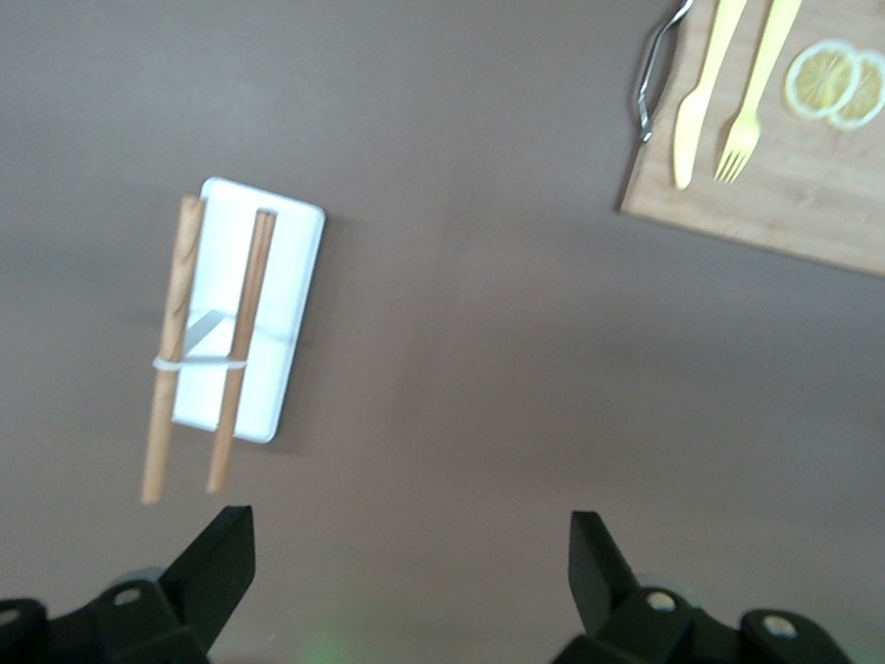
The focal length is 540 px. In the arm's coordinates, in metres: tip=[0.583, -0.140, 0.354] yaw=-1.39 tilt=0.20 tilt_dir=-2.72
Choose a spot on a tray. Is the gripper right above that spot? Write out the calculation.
Tray: at (282, 277)
Spot straight below the gripper: (416, 298)
Gap right in the image ~ -0.121 m
Gap up in the image ~ 0.024 m
Image right, in the arm's axes = (cos(yaw), sin(yaw)) = (cos(-1.39), sin(-1.39)) = (0.180, -0.984)
Image up, in the arm's axes = (-sin(yaw), cos(yaw)) = (0.984, 0.180)
Move = gap right * image right + gap up * image up = -0.121 * (0.180, -0.984) + 0.024 * (0.984, 0.180) = (0.002, 0.123) m
Goal = tip + move = (0.583, -0.140) + (0.002, 0.123) = (0.585, -0.017) m
Distance to move = sqrt(0.002**2 + 0.123**2) = 0.123 m
Lined up (within 0.02 m)? 0.123 >= 0.02, so no
